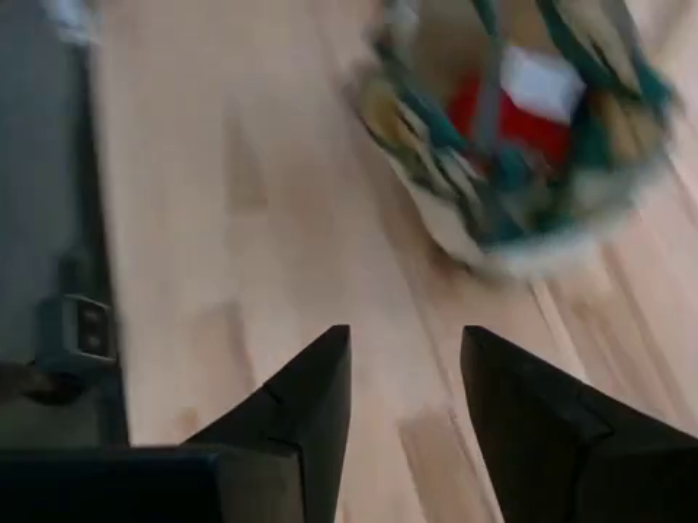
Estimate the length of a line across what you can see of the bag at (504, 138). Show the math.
Real size ≈ 15.3 cm
Endpoints: (374, 138), (668, 138)
Size in the image = 668 − 374 = 294 px
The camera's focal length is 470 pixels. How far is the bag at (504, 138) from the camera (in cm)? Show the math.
Depth = focal length × real size ÷ size in the image = 470 × 15.3 ÷ 294 = 24.5 cm
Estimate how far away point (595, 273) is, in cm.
34.0
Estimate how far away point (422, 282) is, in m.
0.350
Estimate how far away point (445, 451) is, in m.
0.308
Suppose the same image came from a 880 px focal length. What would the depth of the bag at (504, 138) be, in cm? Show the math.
Depth = focal length × real size ÷ size in the image = 880 × 15.3 ÷ 294 = 45.8 cm
